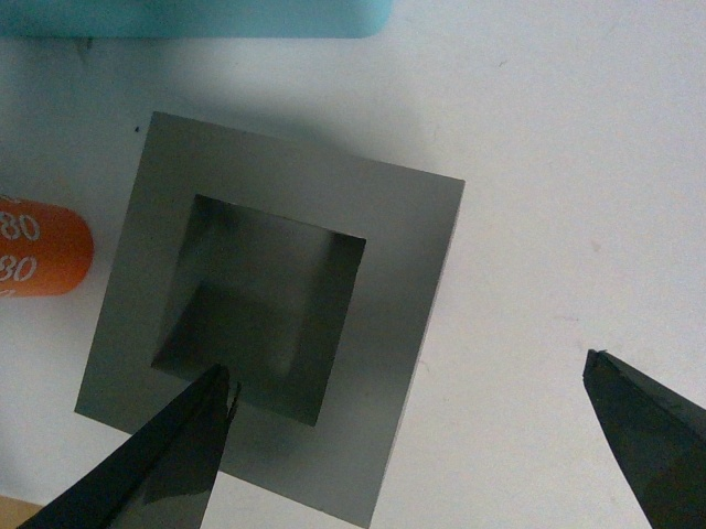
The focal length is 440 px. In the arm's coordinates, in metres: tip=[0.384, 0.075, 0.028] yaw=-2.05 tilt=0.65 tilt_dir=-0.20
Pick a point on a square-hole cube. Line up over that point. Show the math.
Square-hole cube: at (277, 320)
Going straight down, the gripper lands at: (392, 364)
Gap right in the picture ≈ -0.036 m
Gap up in the picture ≈ 0.011 m
Picture right, in the arm's axes = (cos(yaw), sin(yaw)) = (cos(-2.05), sin(-2.05)) = (-0.461, -0.887)
Picture up, in the arm's axes = (-sin(yaw), cos(yaw)) = (0.887, -0.461)
Move = gap right · picture right + gap up · picture up = -0.036 · (-0.461, -0.887) + 0.011 · (0.887, -0.461) = (0.026, 0.027) m
Target = tip + move = (0.384, 0.075) + (0.026, 0.027) = (0.410, 0.102) m
Length of the move = √(0.026² + 0.027²) = 0.037 m
Lined up to begin with (within 0.02 m)? 0.037 ≥ 0.02, so no
